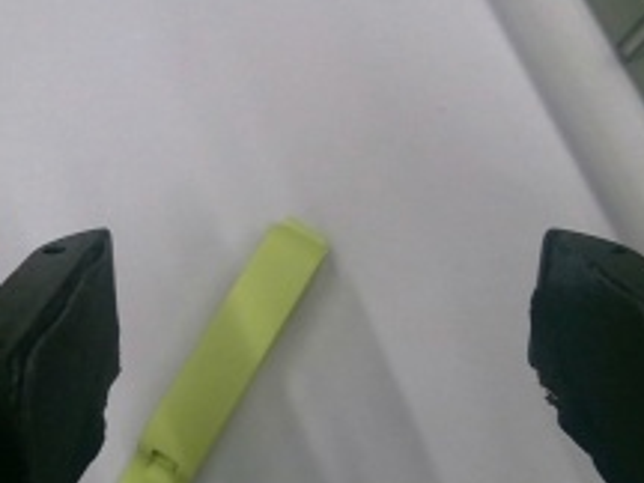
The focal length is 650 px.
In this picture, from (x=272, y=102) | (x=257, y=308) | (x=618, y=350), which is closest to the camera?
(x=618, y=350)

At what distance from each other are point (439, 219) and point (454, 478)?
55 mm

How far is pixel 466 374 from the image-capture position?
0.465ft

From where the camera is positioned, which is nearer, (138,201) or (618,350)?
(618,350)

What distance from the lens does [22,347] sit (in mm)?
66

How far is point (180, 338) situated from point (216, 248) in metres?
0.02

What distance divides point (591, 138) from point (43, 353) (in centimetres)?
13.3

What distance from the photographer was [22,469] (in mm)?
65

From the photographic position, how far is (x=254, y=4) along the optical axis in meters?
0.16

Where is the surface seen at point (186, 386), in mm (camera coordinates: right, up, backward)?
(-27, -29, -128)

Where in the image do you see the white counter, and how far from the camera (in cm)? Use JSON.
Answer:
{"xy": [234, 52], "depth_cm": 15.7}

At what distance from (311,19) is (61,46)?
62 mm

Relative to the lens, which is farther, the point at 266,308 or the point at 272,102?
the point at 272,102

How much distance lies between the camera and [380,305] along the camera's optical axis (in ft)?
0.47

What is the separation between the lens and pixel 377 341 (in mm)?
142

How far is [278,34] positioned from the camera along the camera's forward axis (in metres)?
0.16

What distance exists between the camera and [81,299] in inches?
3.25

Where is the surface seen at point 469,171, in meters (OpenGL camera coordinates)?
(0.034, 0.016, -0.153)

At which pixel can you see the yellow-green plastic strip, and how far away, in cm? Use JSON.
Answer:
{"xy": [225, 368], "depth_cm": 12.9}
